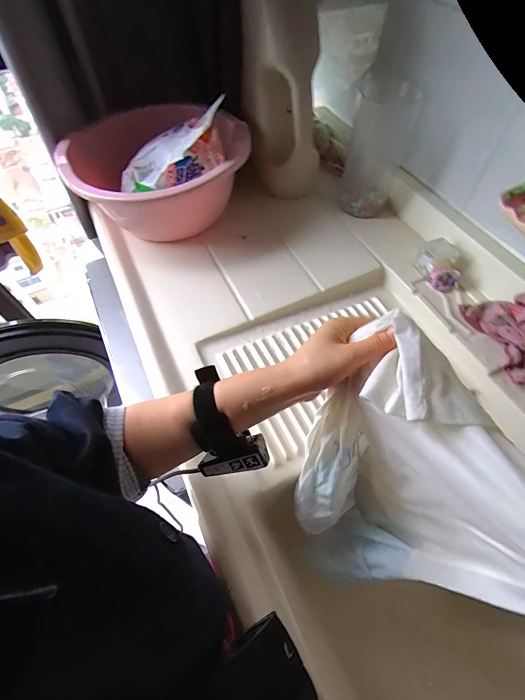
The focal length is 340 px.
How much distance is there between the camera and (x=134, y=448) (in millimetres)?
313

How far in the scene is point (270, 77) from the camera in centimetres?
56.8

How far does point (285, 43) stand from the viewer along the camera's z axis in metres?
0.525

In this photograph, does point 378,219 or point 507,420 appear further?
point 378,219

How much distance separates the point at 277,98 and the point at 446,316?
47.4cm

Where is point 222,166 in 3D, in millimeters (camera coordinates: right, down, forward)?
(-65, -297, 546)

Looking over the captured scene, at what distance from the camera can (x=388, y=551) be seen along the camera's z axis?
0.405m

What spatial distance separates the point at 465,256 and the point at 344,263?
21.6cm

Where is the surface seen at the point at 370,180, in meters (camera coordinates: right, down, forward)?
(0.210, -0.328, 0.656)

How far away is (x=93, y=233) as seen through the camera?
0.747m

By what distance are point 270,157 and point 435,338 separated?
1.505 feet

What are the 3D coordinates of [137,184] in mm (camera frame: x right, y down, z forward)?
(-221, -293, 597)

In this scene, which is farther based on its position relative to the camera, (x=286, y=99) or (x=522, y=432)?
(x=286, y=99)

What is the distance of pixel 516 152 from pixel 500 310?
23.0 centimetres

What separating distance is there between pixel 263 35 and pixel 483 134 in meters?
0.373

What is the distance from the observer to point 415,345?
0.277 m

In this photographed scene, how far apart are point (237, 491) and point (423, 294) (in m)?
0.443

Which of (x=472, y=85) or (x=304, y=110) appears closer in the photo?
(x=472, y=85)

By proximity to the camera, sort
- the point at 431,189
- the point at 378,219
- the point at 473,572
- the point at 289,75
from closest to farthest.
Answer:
1. the point at 473,572
2. the point at 289,75
3. the point at 431,189
4. the point at 378,219

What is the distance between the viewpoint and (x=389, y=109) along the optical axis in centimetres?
55.0

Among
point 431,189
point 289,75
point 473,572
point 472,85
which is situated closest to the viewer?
point 473,572

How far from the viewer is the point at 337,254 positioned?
0.702 m

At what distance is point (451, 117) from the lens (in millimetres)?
525
